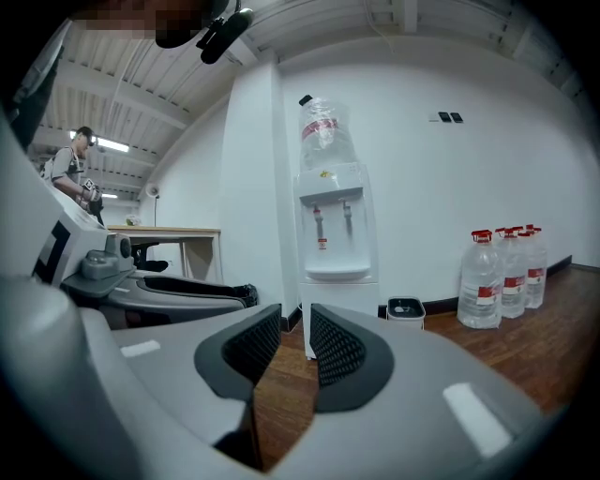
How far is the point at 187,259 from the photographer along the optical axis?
1519 millimetres

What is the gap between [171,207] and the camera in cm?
180.7

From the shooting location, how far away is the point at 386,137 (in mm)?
753

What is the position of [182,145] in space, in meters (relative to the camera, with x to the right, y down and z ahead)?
(-2.044, -1.556, 1.773)

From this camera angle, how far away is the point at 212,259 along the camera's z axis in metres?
1.299

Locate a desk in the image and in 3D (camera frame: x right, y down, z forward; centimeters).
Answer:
(172,234), at (-97.8, -0.1, 86.9)

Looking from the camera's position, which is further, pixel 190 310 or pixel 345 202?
pixel 345 202

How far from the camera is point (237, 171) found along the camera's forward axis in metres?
0.908

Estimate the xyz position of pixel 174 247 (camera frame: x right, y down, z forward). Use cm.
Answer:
(-185.6, 18.0, 168.4)

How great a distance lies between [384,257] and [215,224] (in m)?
1.521

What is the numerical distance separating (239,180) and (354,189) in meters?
0.780

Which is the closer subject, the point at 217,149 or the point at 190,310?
the point at 190,310

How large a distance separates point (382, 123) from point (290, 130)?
2.283 feet

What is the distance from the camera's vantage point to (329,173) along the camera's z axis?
0.492 m

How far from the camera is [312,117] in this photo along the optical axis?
549mm

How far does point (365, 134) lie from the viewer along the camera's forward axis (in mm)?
809

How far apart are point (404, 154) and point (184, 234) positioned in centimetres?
174.4

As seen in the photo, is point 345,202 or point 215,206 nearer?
point 345,202
